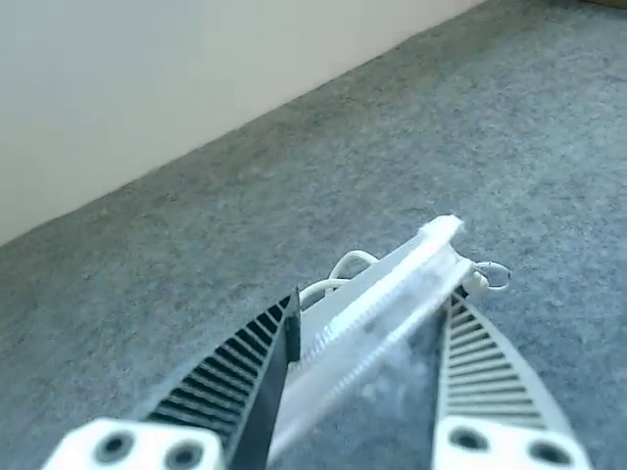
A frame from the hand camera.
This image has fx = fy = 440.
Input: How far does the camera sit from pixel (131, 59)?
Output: 0.435 m
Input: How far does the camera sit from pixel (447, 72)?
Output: 0.484 m
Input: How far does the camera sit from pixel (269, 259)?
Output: 0.348 m
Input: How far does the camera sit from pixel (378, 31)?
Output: 0.536 m
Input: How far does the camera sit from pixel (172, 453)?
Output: 0.073 m
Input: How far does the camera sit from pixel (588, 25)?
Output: 0.475 m
